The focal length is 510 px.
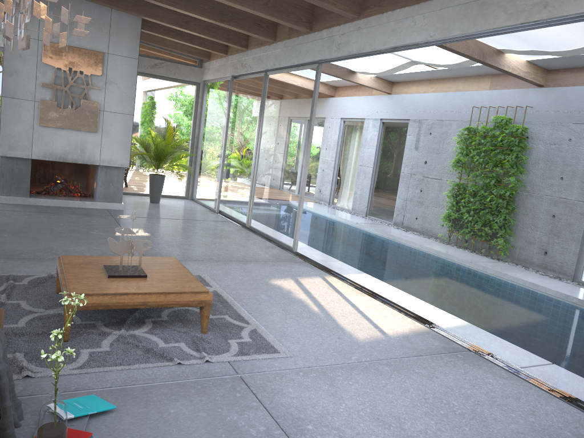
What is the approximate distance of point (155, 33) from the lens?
9337 millimetres

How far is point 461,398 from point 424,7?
3683 millimetres

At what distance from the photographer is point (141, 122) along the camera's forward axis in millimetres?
11120

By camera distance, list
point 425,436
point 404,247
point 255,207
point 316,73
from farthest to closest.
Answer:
1. point 404,247
2. point 255,207
3. point 316,73
4. point 425,436

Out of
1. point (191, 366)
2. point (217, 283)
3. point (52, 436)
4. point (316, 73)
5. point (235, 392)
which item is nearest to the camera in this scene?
point (52, 436)

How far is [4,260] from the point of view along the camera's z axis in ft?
17.0

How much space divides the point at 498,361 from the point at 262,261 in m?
3.32

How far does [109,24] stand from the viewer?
8534mm

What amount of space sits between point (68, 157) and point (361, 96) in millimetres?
7788

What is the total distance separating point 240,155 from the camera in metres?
9.54

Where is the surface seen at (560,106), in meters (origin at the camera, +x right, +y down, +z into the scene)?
(4.41, -1.84, 8.31)

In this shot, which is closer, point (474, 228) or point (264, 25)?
point (264, 25)

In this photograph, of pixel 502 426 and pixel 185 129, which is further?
pixel 185 129

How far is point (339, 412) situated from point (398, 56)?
8120 millimetres

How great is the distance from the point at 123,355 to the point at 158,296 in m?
0.49

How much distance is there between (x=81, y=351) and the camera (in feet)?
11.0

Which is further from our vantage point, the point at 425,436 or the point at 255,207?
the point at 255,207

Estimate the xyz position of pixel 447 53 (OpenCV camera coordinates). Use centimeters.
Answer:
(259, -275, 843)

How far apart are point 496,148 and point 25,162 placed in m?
8.31

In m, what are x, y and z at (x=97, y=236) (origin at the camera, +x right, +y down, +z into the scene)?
(-2.62, 0.23, 6.83)

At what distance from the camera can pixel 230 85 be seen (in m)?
9.99

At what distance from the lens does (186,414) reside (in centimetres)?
280

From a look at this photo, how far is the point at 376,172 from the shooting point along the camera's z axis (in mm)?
12693
